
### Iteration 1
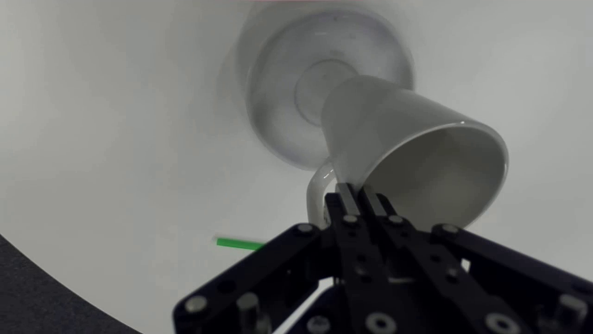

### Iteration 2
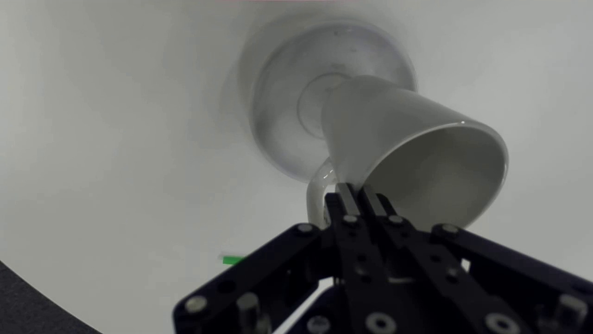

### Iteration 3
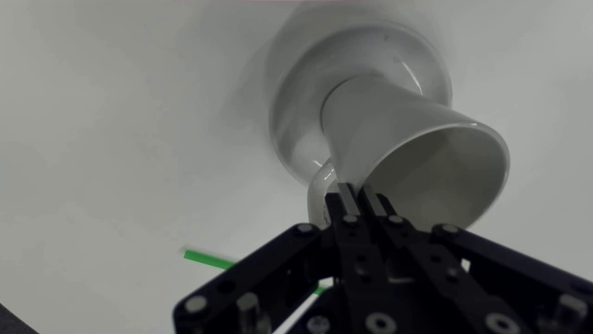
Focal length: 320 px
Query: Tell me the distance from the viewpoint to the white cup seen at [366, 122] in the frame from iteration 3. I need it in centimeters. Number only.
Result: 17.6
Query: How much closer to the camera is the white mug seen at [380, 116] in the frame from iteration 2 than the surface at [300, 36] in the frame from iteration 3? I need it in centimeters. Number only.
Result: 6.4
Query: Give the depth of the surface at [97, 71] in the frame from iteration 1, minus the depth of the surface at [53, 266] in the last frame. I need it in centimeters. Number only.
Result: -4.6
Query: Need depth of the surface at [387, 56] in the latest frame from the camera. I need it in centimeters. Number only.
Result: 24.8
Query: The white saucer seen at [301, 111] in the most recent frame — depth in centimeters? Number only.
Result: 26.2
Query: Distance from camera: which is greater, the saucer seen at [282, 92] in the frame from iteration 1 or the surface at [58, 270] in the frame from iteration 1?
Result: surface at [58, 270] in the frame from iteration 1
